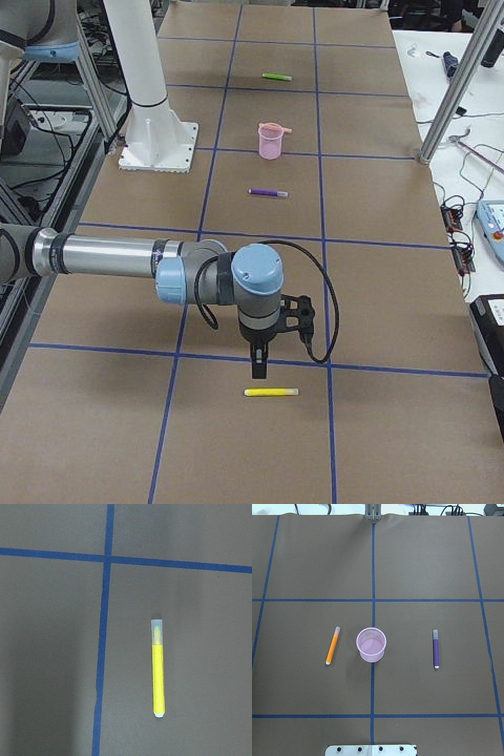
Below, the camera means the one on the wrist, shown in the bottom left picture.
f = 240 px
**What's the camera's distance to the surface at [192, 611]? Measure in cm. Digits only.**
34.5

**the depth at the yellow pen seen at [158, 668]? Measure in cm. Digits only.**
33.7

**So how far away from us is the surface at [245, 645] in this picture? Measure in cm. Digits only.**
34.7

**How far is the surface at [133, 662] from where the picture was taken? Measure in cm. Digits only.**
34.1

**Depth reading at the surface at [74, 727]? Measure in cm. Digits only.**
33.7

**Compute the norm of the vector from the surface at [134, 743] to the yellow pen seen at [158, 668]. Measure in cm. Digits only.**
11.0

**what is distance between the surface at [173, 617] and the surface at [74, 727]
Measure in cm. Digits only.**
20.6

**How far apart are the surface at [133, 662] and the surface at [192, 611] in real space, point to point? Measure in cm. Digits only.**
11.0

